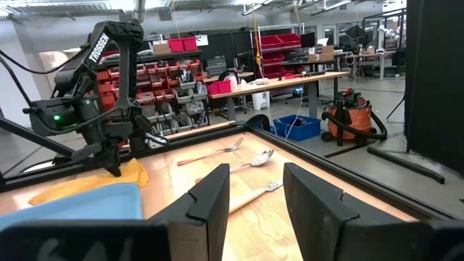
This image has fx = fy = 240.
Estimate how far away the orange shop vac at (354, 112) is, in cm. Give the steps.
Actual span: about 53.1 cm
Endpoints: (354, 90), (354, 141)
Apparent span = 141 - 90 = 51 px
Distance = focal length * actual span / apparent span = 240 * 53.1 / 51 = 249.9 cm
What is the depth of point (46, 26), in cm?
447.7
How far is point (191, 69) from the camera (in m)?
2.226
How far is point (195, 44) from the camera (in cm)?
230.2
